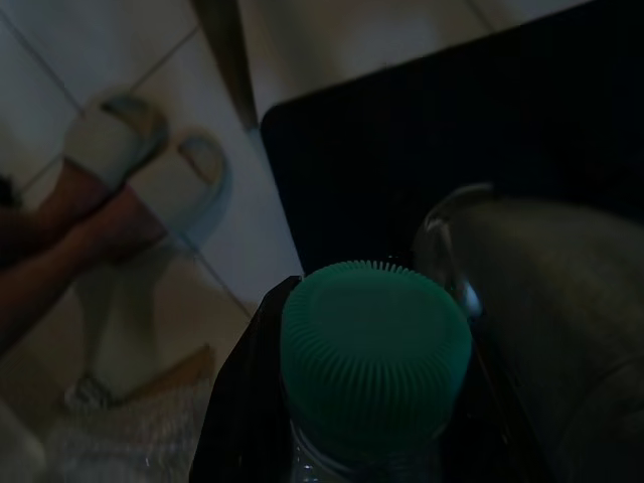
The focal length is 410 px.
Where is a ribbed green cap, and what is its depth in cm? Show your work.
Location: (376, 339)
Endpoints: (375, 263), (375, 455)
Size in pixels = 455 - 263 = 192 px
Real size ≈ 3.2 cm
Depth = focal length · real size / size in pixels = 410 · 3.2 / 192 = 6.8 cm
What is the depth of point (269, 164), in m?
0.649
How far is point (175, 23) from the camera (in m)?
0.656
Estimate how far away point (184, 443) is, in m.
0.403
